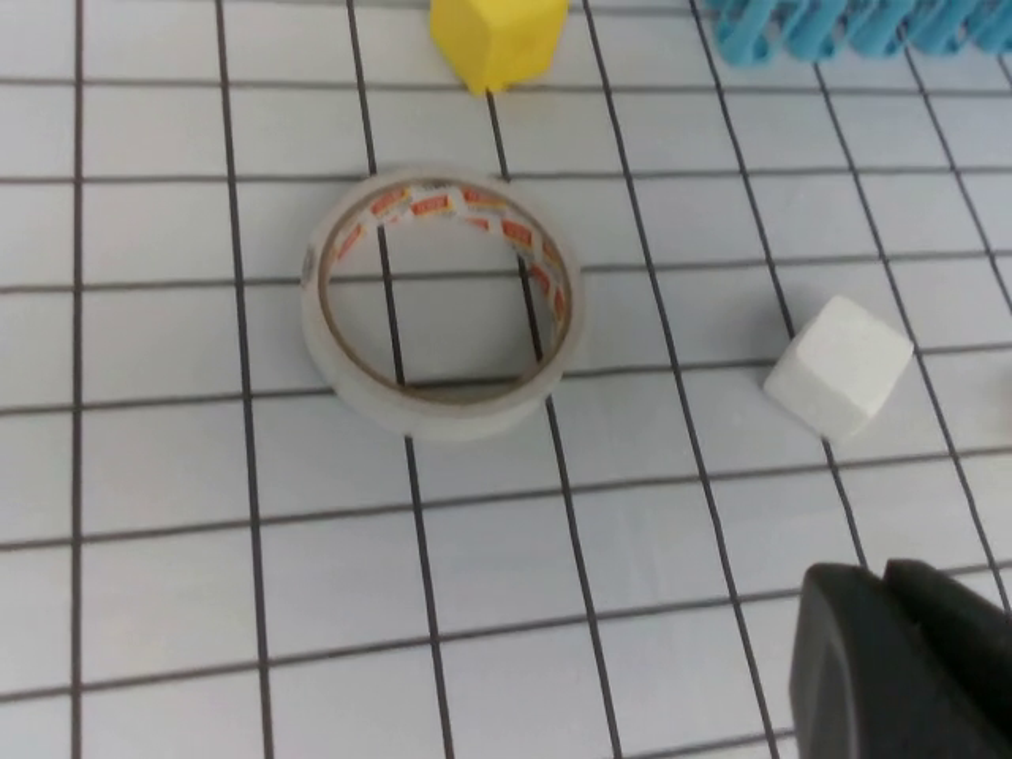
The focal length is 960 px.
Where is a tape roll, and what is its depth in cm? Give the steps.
Location: (413, 196)
Edges: (302, 304), (584, 304)
Size in pixels = 584 − 302 = 282 px
Actual size ≈ 9.7 cm
Distance = focal length × actual size / size in pixels = 960 × 9.7 / 282 = 33.0 cm
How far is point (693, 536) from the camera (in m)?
0.330
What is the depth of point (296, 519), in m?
0.303
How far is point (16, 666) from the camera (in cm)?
27.0
